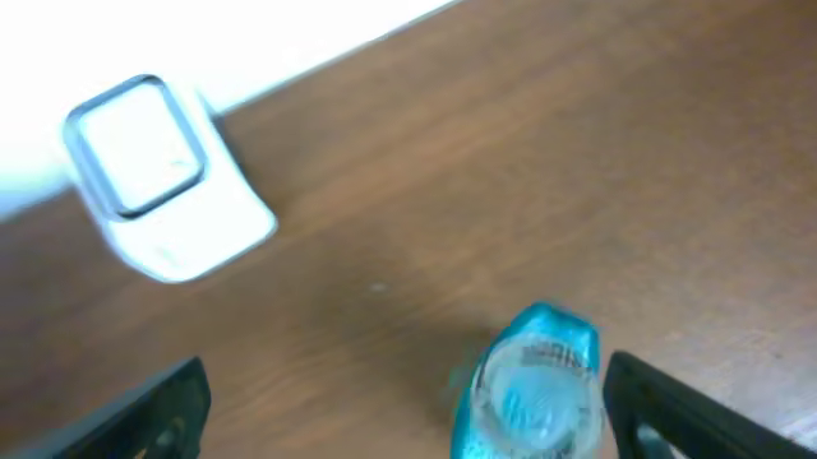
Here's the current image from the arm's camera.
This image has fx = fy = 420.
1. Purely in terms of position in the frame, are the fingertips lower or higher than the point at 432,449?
higher
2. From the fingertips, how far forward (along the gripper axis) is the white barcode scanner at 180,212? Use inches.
6.8 inches
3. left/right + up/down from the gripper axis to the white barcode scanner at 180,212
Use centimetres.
left by 14.8 centimetres, down by 3.5 centimetres
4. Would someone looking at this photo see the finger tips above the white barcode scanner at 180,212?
no
